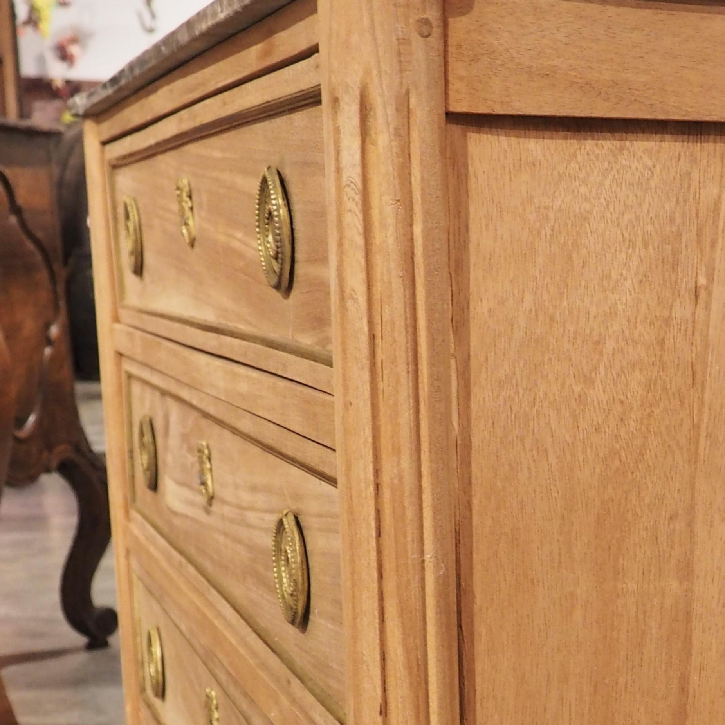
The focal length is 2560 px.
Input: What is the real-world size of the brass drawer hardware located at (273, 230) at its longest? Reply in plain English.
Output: I make the brass drawer hardware located at (273, 230) about 0.3 feet.
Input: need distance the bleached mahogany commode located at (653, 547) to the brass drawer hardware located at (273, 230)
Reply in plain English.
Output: Somewhere around 1.1 feet.
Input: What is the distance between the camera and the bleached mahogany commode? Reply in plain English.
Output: About 5.2 feet from the camera.
